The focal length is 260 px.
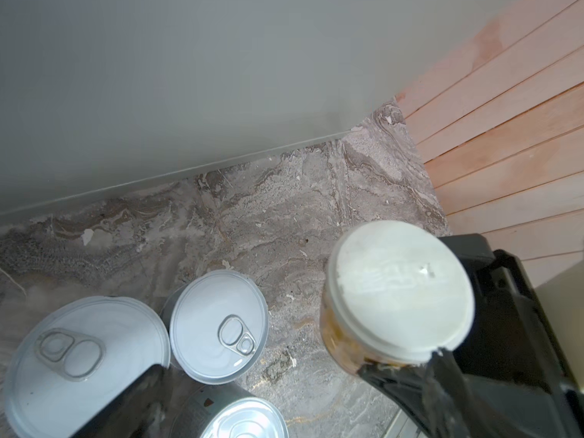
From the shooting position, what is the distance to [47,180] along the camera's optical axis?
15.7cm

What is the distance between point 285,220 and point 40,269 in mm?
226

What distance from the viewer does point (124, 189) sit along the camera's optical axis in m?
0.226

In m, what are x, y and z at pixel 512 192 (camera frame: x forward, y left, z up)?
(0.561, -0.480, 0.053)

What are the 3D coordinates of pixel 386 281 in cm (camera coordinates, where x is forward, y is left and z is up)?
(11.8, -4.3, -2.7)

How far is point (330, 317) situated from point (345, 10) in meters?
0.154

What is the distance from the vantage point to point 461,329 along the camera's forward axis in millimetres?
108

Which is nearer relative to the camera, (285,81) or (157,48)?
(157,48)

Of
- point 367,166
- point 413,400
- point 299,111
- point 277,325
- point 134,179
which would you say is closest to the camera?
point 413,400

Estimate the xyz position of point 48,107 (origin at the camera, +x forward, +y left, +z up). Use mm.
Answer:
(112, 103, 44)

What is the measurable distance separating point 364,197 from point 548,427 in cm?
34.8

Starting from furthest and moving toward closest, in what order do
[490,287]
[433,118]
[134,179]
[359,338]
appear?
[433,118] > [134,179] > [490,287] > [359,338]

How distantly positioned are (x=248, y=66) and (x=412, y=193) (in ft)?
1.530

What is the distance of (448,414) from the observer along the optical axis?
0.078 metres

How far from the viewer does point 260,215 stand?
0.310 metres

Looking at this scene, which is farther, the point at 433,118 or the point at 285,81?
the point at 433,118

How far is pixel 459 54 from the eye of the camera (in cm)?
56.3

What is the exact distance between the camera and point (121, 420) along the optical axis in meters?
0.068

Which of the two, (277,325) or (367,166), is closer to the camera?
(277,325)

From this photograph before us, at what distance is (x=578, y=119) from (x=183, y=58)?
673mm

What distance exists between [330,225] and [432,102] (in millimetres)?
462

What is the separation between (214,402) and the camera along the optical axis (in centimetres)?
19.1

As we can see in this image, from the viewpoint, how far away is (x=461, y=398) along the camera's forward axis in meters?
0.072
